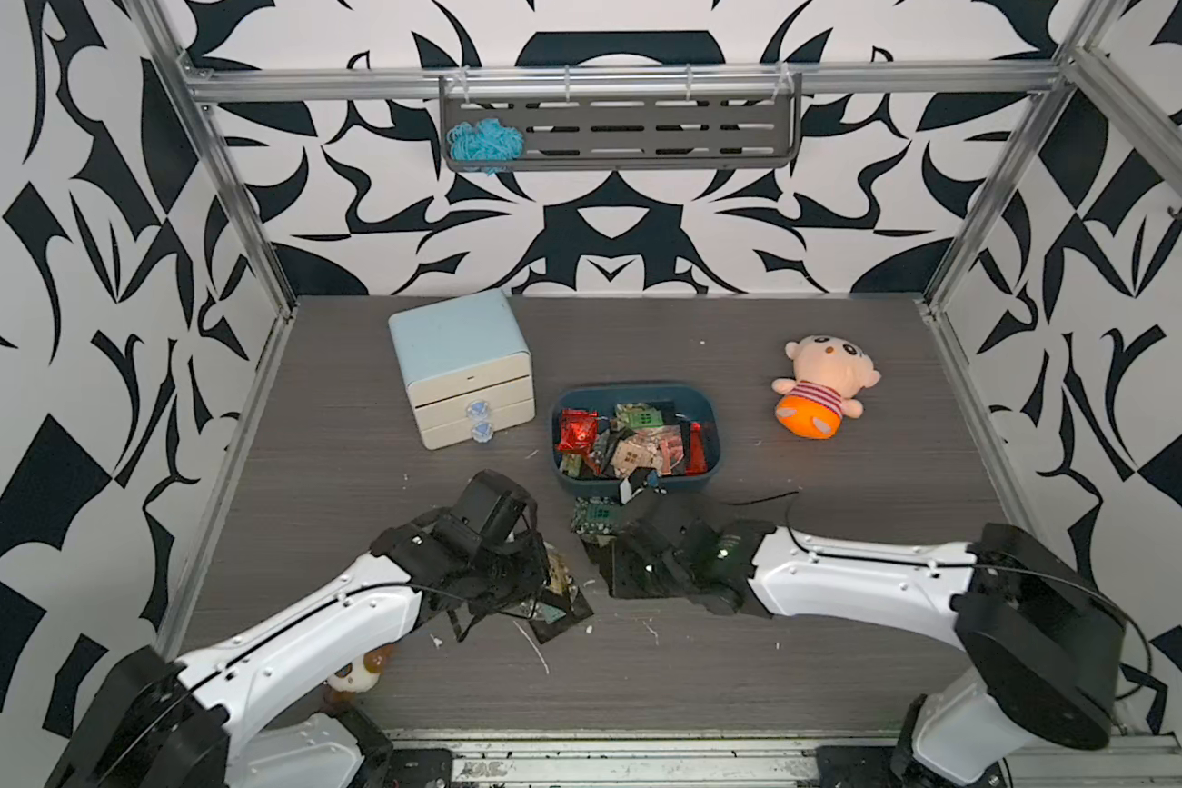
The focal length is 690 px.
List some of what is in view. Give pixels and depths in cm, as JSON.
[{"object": "bottom red tea bag", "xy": [696, 466], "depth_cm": 99.7}, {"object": "cyan crumpled cloth", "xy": [484, 144], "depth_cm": 92.1}, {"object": "pink baby plush doll", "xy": [830, 373], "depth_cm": 102.5}]
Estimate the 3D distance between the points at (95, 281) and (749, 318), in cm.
97.2
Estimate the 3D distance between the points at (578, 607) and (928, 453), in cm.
57.6
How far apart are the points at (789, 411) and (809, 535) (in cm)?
43.4
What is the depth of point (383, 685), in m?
0.817
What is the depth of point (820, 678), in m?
0.830
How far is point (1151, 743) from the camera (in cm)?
80.3
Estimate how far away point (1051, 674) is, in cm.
43.9
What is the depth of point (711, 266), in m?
1.224
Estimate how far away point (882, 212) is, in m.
1.137
